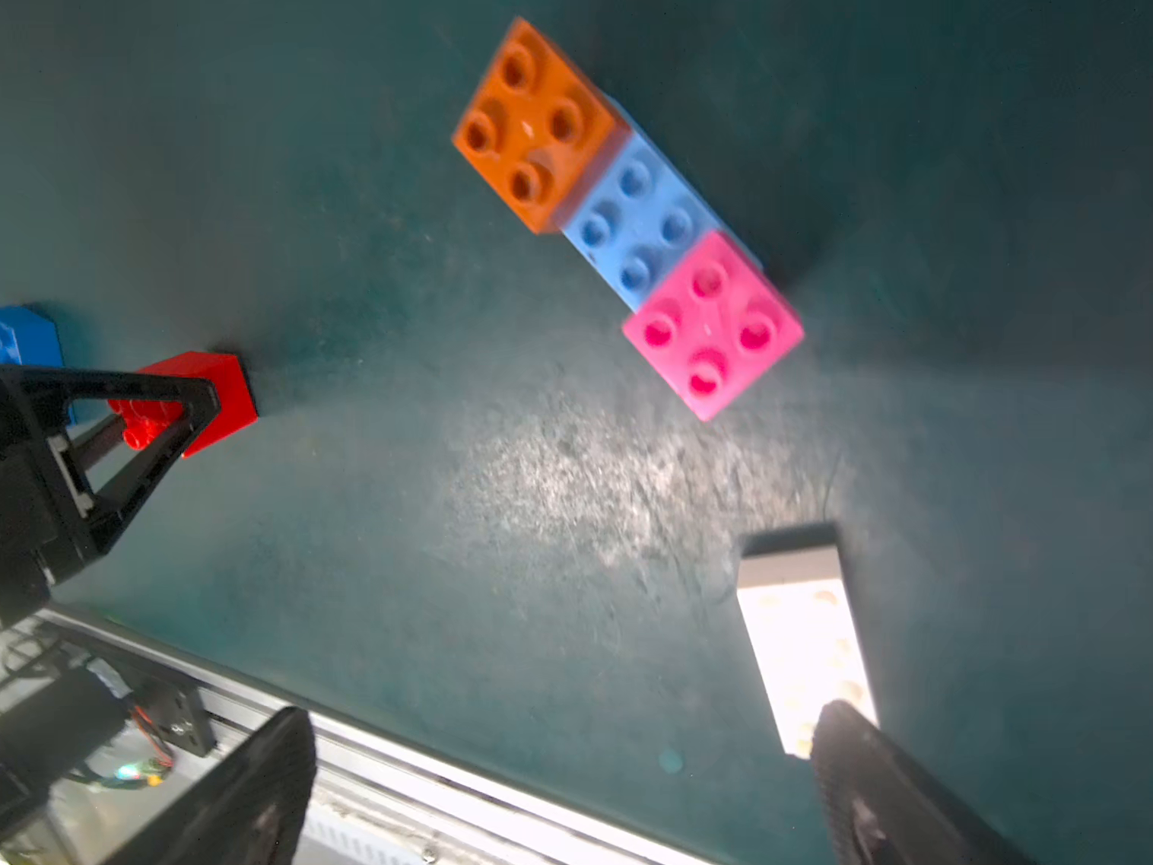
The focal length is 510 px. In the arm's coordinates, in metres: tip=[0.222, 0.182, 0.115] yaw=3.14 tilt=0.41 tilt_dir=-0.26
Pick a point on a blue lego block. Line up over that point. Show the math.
Blue lego block: at (633, 214)
Spot straight below the gripper: (666, 495)
Gap right in the picture ≈ -0.012 m
Gap up in the picture ≈ 0.088 m
Picture right, in the arm's axes = (cos(yaw), sin(yaw)) = (cos(3.14), sin(3.14)) = (-1.000, 0.002)
Picture up, in the arm's axes = (-sin(yaw), cos(yaw)) = (-0.002, -1.000)
Move = gap right · picture right + gap up · picture up = -0.012 · (-1.000, 0.002) + 0.088 · (-0.002, -1.000) = (0.012, -0.088) m
New position = tip + move = (0.222, 0.182) + (0.012, -0.088) = (0.234, 0.094) m
Distance to move = √(0.012² + (-0.088)²) = 0.089 m
Already lined up (within 0.02 m)? 0.089 ≥ 0.02, so no
